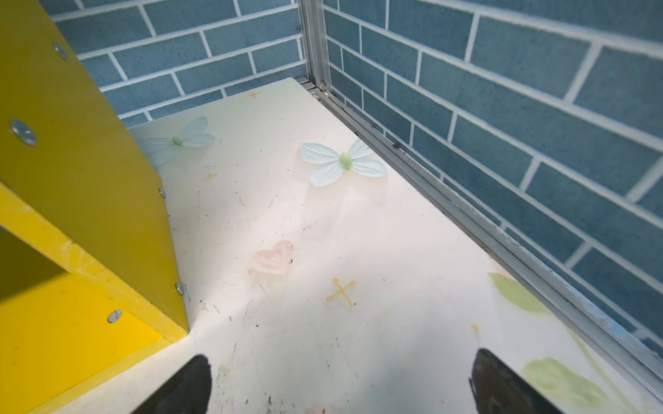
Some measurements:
From where the picture was taken, pixel 35,28 is about 7 inches away.
From where the picture was taken, pixel 257,327 is about 8 inches away.
Looking through the camera, pixel 358,193 is about 11 inches away.
The image puts pixel 575,44 at a depth of 7 inches.
distance from pixel 585,120 to pixel 257,327 is roughly 11 inches
From the viewpoint of this photo, pixel 501,307 is 7 inches away.
